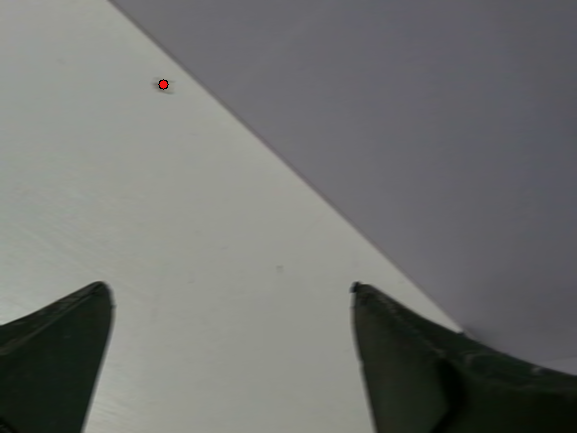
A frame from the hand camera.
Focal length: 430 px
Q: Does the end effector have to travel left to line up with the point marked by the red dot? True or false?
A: True
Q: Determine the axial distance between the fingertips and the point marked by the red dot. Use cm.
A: 39.6cm
